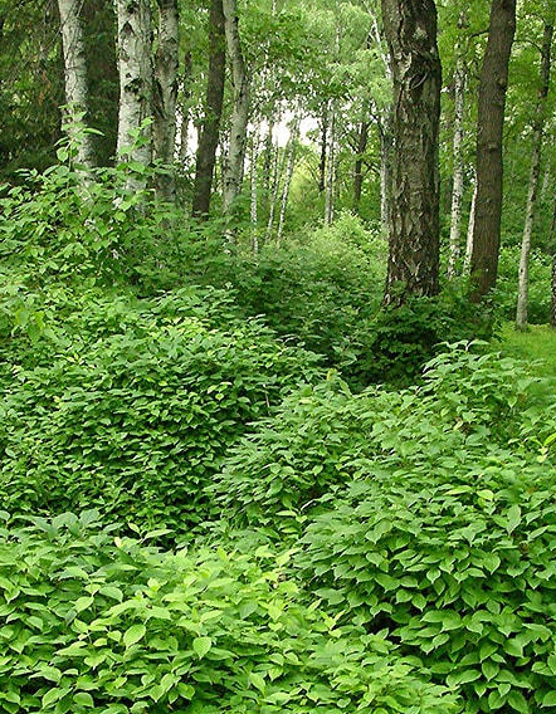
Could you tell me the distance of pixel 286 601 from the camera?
352 centimetres

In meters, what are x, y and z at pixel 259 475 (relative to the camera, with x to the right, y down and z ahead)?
(-0.11, 0.69, 5.05)

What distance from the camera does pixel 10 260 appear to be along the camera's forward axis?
338 inches

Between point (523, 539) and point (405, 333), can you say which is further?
point (405, 333)

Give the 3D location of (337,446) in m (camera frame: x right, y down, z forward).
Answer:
(0.34, 0.52, 5.05)

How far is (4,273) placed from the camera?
8000 millimetres

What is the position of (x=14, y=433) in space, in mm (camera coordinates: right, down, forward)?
(-1901, 549, 6273)

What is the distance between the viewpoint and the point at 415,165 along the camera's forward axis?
8.11m

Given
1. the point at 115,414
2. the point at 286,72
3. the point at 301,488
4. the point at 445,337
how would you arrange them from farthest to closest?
1. the point at 286,72
2. the point at 445,337
3. the point at 115,414
4. the point at 301,488

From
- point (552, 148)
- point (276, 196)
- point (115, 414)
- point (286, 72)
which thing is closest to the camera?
point (115, 414)

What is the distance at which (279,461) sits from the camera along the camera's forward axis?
5.02 m

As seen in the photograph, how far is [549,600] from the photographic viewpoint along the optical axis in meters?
3.63

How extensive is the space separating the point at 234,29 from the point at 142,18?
20.9ft

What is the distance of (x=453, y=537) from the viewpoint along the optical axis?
3702mm

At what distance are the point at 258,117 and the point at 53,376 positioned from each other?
39.0 meters

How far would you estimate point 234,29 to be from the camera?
15.5m

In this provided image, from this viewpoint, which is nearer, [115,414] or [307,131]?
[115,414]

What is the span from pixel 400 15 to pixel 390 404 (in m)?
4.18

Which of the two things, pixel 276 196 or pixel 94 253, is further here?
pixel 276 196

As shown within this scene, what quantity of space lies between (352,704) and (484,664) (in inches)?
25.6

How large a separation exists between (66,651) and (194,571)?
70 centimetres

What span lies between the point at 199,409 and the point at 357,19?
35.7m

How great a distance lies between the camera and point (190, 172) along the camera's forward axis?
24.4 meters
